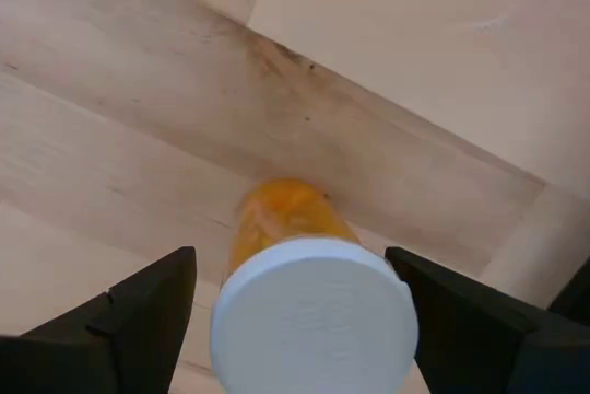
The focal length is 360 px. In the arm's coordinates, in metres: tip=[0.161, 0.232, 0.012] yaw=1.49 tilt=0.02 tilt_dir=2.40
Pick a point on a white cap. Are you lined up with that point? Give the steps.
White cap: at (315, 327)
Where the gripper would land: (294, 259)
Offset right in the image ≈ 0.001 m
Offset up in the image ≈ 0.005 m (measured parallel to the ground, though from here the point appears below the landing spot)
Image right, in the arm's axes = (cos(yaw), sin(yaw)) = (cos(1.49), sin(1.49)) = (0.081, 0.997)
Image up, in the arm's axes = (-sin(yaw), cos(yaw)) = (-0.997, 0.081)
Move = offset right · image right + offset up · image up = 0.001 · (0.081, 0.997) + 0.005 · (-0.997, 0.081) = (-0.005, 0.001) m
Goal = tip + move = (0.161, 0.232) + (-0.005, 0.001) = (0.156, 0.233) m
Distance to move = √((-0.005)² + 0.001²) = 0.005 m
Lined up (within 0.02 m)? 0.005 < 0.02, so yes
